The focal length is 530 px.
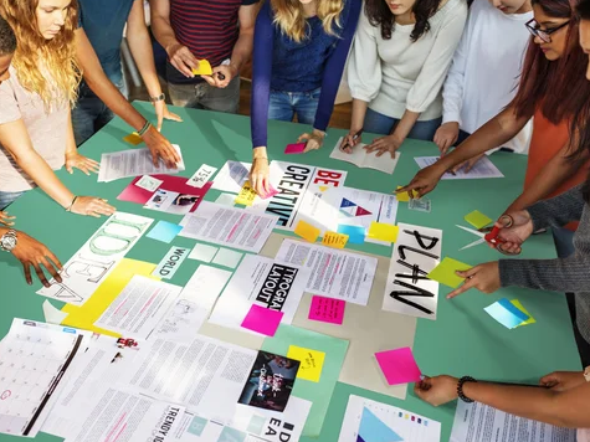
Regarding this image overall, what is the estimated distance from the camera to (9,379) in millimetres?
1076

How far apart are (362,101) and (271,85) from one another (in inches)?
15.1

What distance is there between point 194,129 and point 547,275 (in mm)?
1339

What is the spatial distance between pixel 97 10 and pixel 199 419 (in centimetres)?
164

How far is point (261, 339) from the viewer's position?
1.21 m

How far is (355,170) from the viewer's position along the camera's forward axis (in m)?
1.86

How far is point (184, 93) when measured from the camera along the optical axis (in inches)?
91.8

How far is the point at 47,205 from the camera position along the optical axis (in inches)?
61.6

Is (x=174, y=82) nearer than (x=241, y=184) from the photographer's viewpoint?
No

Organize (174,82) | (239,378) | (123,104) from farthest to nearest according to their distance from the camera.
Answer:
(174,82) → (123,104) → (239,378)

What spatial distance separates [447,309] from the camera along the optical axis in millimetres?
1330

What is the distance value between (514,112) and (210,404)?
1.31 meters

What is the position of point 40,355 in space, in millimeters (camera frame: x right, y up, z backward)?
(-560, -296, -1125)

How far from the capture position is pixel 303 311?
1296mm

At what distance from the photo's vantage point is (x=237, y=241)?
1501 mm

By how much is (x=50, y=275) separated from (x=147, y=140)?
26.8 inches

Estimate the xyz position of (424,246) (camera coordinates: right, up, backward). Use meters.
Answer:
(0.37, -0.07, -1.53)

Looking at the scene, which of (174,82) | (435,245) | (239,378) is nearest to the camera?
(239,378)

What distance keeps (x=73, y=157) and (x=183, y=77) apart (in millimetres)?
729

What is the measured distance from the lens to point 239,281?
136cm

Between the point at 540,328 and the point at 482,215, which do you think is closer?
the point at 540,328

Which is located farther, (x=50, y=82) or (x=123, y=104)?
(x=123, y=104)

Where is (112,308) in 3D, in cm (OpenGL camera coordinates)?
(-44, -21, -125)
